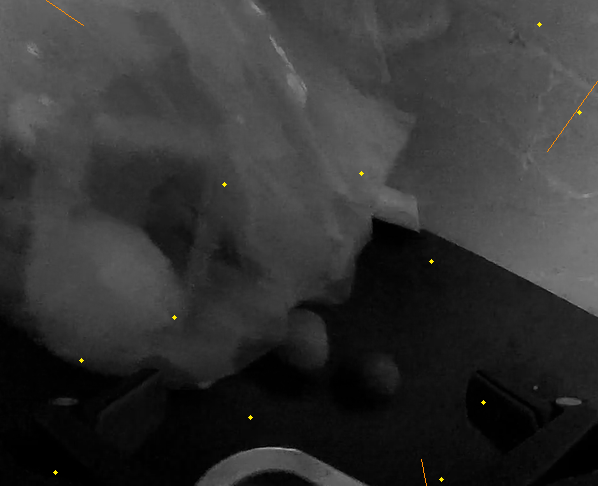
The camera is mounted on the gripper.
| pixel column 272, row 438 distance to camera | 7.8 in |
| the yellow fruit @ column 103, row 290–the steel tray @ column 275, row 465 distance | 3.8 in |
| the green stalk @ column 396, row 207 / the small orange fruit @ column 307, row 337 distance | 4.2 in |
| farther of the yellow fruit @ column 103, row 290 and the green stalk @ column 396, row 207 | the green stalk |
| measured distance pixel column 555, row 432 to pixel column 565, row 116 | 7.4 in |
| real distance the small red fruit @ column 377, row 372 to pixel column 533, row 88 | 6.1 in |
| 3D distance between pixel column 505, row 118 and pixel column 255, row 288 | 6.0 in |
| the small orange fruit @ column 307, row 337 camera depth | 8.0 in |
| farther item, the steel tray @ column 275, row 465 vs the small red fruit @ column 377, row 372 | the small red fruit |
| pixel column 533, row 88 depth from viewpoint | 8.0 in |
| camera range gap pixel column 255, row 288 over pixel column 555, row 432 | 4.0 in |
